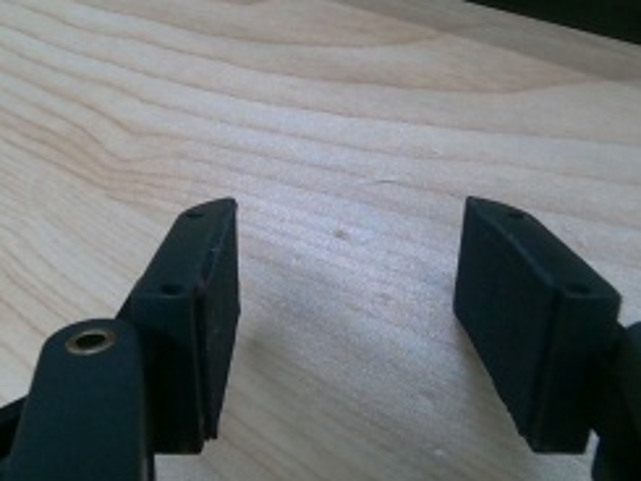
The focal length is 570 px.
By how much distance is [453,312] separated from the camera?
11.1cm

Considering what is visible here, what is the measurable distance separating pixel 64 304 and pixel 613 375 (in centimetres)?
10.6

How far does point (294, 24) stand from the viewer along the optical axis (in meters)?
0.157

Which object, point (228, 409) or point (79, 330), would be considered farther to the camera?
point (228, 409)

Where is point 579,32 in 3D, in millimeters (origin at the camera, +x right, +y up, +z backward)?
(64, 52, -141)

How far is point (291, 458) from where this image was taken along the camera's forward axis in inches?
4.00

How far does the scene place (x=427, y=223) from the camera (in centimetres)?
12.1

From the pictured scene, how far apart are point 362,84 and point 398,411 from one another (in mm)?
80

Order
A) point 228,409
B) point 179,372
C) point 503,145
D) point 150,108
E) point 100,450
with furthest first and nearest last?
point 150,108, point 503,145, point 228,409, point 179,372, point 100,450

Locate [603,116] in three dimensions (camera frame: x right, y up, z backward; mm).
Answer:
(63, 28, -128)

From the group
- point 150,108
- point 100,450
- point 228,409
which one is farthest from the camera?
point 150,108

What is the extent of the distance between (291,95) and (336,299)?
58mm

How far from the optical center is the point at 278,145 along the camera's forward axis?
0.137 metres

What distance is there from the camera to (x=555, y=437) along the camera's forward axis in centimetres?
7.4

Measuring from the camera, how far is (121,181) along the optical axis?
0.138 meters

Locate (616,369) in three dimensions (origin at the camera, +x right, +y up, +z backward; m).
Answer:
(0.034, -0.015, -0.067)

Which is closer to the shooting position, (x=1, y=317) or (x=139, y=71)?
(x=1, y=317)

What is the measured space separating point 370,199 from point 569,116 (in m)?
0.049

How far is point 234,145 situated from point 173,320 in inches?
3.05

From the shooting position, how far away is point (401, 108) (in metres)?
0.137

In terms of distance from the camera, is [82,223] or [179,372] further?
[82,223]

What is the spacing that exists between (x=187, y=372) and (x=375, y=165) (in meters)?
0.074

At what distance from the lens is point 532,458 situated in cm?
9.7
